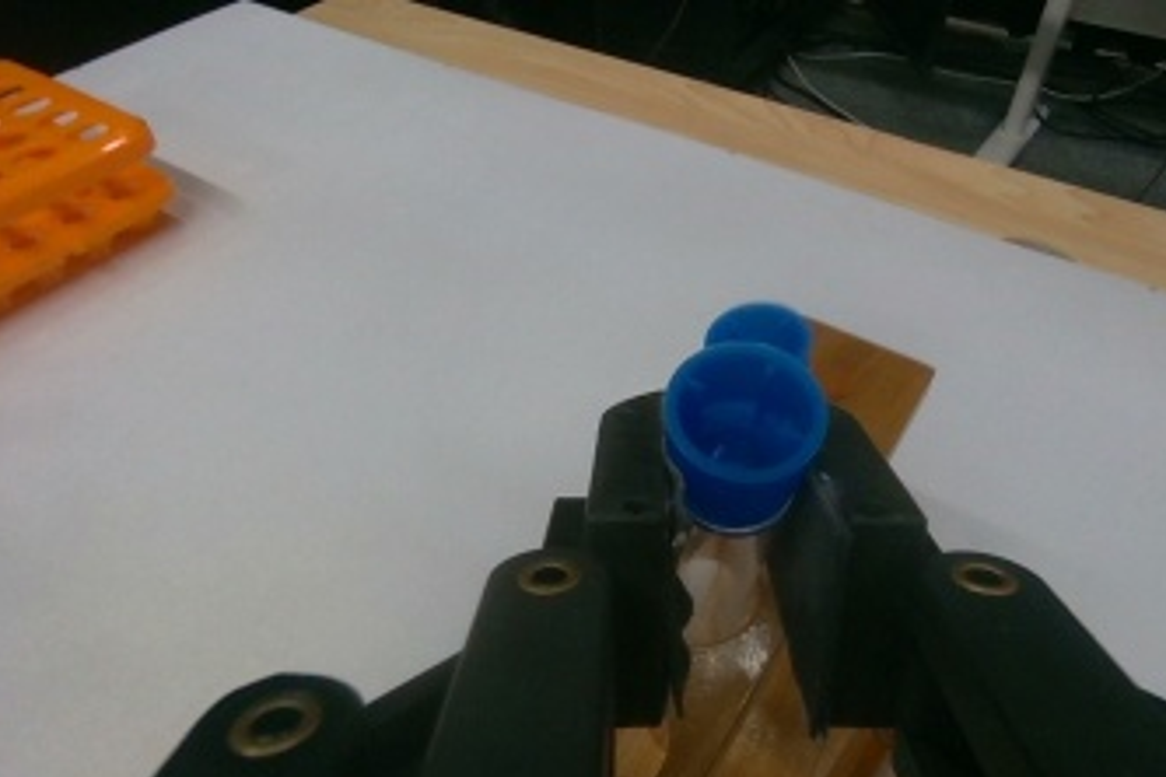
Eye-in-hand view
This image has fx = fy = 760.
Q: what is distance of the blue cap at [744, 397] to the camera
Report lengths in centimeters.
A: 9.1 cm
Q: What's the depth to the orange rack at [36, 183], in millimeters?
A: 301 mm
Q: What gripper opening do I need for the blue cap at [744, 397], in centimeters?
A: 1.8 cm
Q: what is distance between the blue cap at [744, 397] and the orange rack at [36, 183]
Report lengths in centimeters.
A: 34.2 cm
